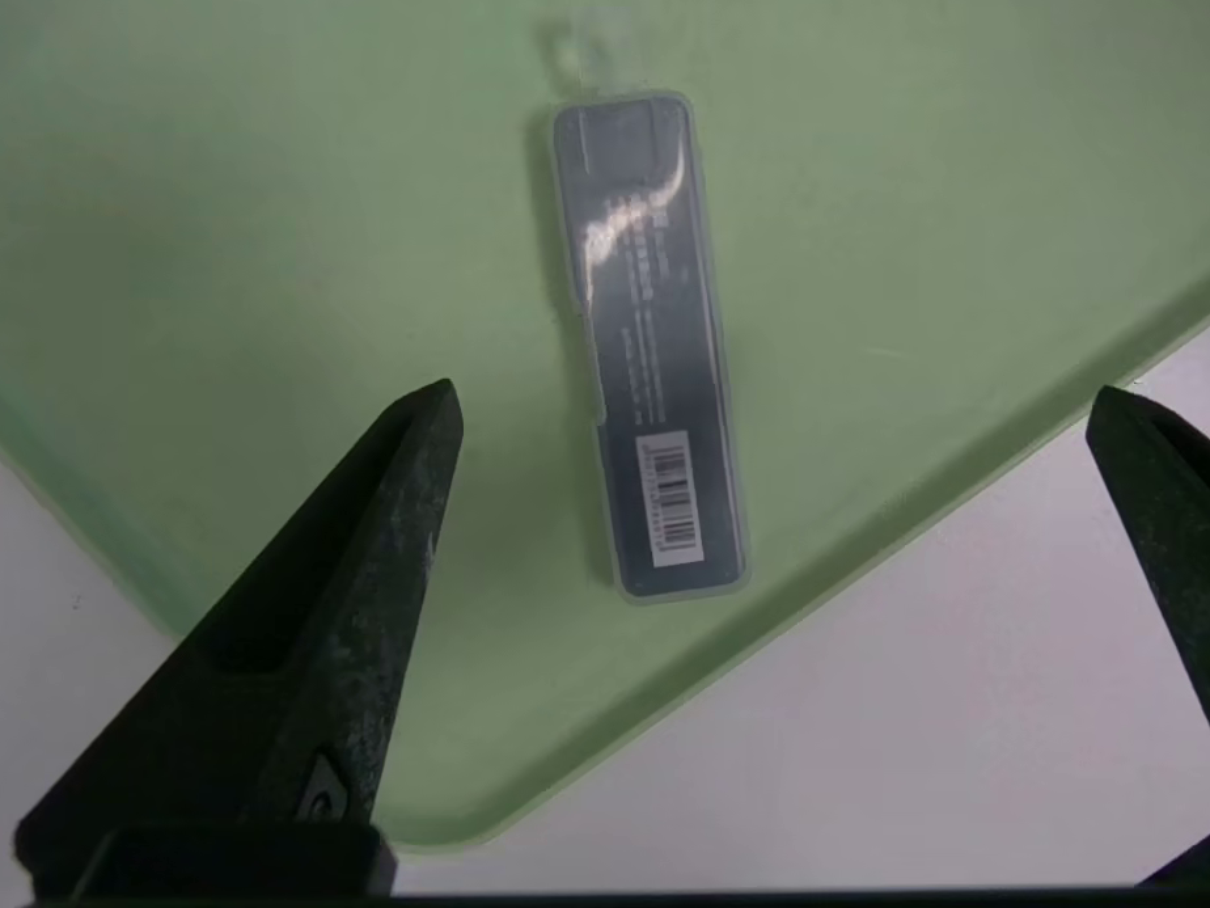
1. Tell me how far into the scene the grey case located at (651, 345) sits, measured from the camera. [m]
Maybe 0.208 m.
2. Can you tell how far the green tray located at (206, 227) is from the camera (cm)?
It's about 21.3 cm away.
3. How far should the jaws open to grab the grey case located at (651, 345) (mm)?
It's about 33 mm across.
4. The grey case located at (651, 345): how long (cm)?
Approximately 12.3 cm.
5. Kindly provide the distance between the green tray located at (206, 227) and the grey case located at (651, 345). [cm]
Close to 11.8 cm.
